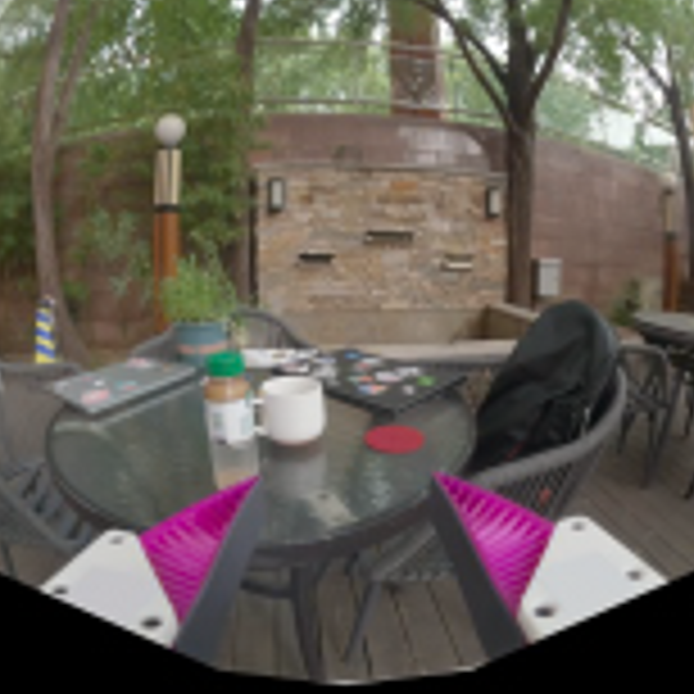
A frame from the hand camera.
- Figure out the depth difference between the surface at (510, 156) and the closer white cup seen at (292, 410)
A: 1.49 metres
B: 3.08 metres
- B: 3.08 metres
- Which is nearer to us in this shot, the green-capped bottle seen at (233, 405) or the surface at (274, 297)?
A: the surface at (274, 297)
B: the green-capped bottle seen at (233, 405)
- B: the green-capped bottle seen at (233, 405)
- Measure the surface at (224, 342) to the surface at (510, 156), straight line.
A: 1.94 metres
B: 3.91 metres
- B: 3.91 metres
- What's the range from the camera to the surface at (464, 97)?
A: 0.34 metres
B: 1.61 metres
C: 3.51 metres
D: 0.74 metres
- C: 3.51 metres
